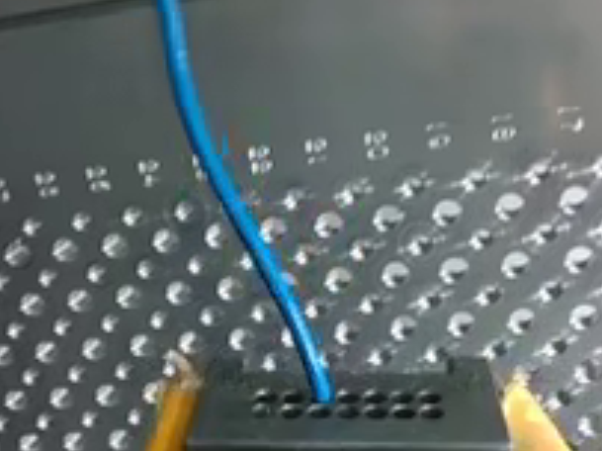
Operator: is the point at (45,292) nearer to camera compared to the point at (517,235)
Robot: No.
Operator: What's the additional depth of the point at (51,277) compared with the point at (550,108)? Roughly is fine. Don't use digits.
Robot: Seven centimetres.
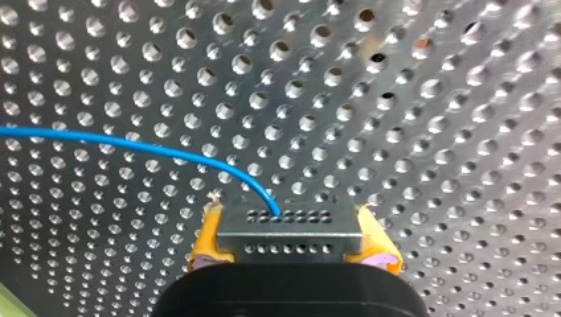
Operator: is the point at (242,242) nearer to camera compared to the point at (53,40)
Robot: Yes.
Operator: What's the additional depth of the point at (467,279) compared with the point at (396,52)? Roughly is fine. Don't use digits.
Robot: Eight centimetres.
